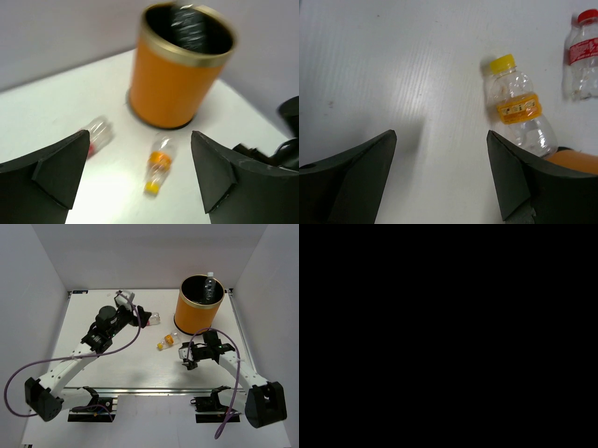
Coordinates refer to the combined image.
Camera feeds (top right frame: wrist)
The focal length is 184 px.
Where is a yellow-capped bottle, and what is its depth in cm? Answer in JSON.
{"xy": [516, 109], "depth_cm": 22.9}
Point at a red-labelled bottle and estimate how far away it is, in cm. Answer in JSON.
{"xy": [583, 51], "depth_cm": 30.6}
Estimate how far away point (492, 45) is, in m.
0.27
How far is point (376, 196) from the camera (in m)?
0.11
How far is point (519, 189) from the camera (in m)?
0.08
